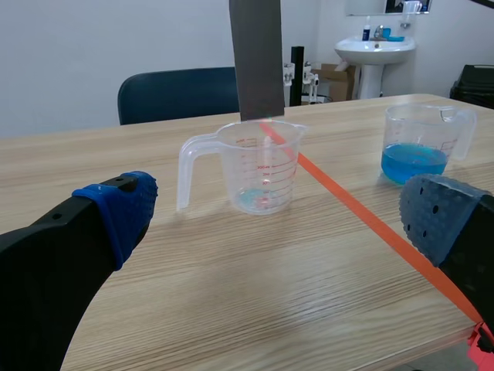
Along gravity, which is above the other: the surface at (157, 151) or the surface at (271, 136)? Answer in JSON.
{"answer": "surface at (271, 136)"}
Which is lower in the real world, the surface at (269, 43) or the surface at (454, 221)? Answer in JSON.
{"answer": "surface at (454, 221)"}
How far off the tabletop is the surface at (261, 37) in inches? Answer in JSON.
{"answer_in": 7.0}
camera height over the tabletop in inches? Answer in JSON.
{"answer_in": 7.7}
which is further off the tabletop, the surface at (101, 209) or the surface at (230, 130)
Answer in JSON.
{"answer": "surface at (101, 209)"}
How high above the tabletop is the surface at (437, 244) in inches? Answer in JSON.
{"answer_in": 5.1}
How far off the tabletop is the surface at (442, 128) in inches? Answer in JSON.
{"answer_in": 3.2}
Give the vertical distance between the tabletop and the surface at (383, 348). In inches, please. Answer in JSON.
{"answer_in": 0.0}
